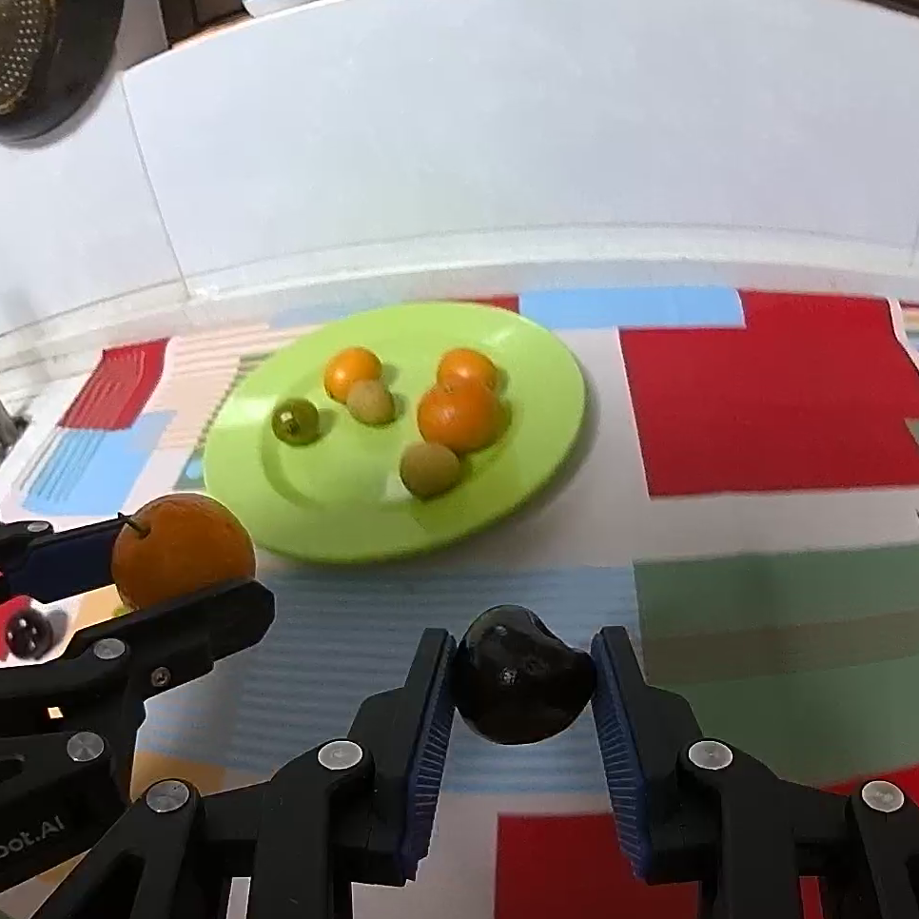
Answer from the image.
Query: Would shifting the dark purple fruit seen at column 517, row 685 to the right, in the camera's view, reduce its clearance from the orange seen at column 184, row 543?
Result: no
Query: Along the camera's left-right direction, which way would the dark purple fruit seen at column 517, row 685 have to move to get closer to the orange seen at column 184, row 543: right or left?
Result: left
